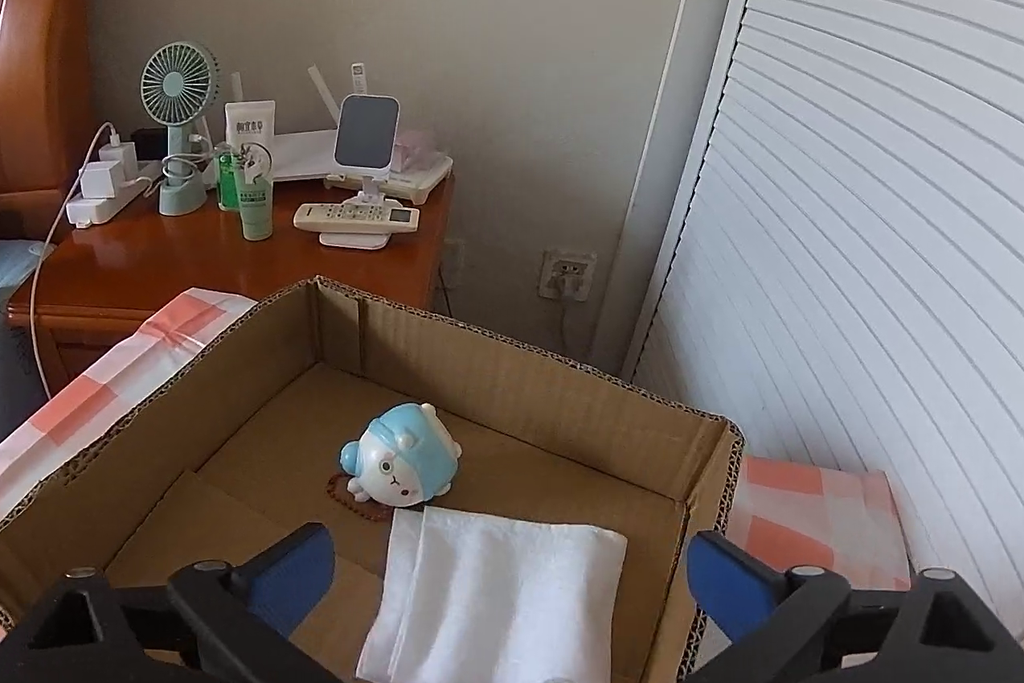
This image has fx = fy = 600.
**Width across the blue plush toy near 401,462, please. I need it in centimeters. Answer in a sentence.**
The span of the blue plush toy near 401,462 from edge to edge is 5.5cm.

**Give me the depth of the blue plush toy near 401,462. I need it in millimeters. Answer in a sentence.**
The camera sees the blue plush toy near 401,462 at a depth of 259mm.

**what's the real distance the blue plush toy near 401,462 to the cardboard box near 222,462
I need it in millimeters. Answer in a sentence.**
Measured point to point, the blue plush toy near 401,462 and the cardboard box near 222,462 are 107mm apart.

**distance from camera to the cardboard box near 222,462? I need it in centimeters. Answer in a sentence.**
The range from the camera to the cardboard box near 222,462 is 28.6cm.

